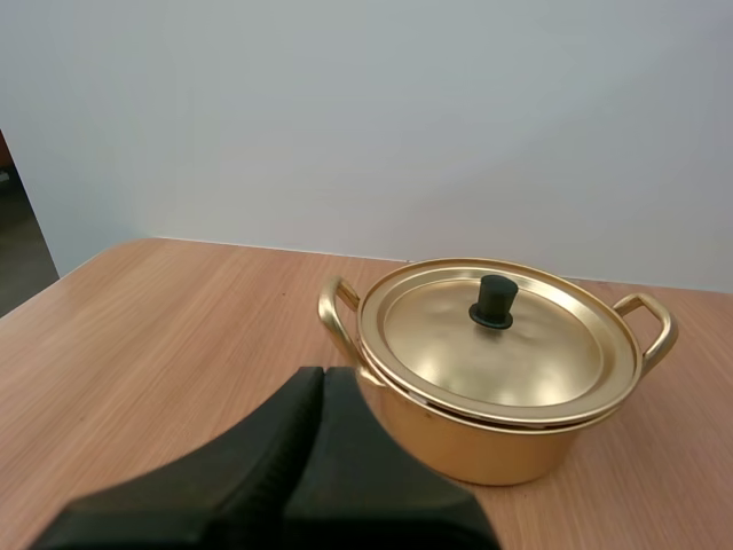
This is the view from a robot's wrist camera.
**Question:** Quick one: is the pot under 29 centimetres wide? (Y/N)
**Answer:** Y

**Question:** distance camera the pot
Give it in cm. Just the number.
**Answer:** 24.2

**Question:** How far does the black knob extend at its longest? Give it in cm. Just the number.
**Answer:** 3.1

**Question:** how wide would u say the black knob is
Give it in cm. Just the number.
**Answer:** 2.0

